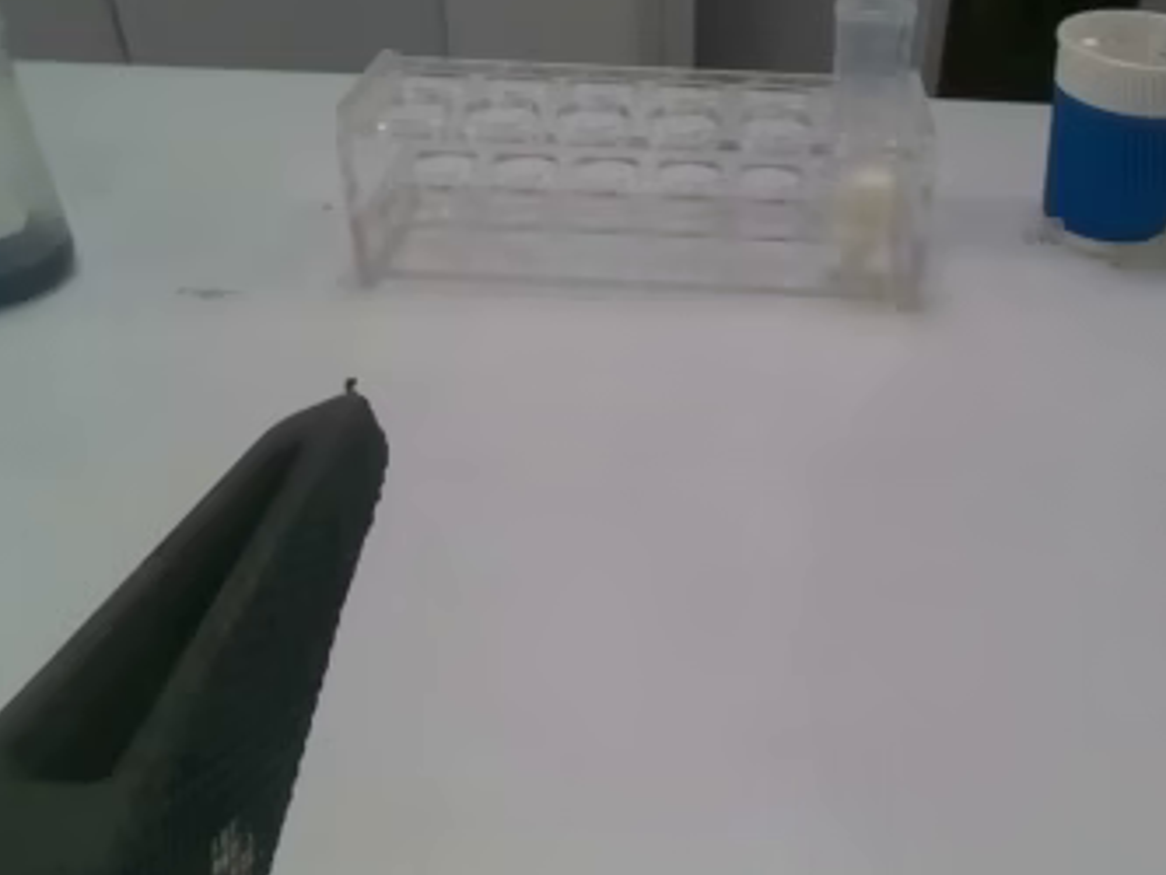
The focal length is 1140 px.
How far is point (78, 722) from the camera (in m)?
0.080
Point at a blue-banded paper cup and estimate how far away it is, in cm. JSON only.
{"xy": [1143, 64], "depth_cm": 45.9}
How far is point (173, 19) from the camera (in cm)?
135.2
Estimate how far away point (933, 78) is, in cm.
122.0
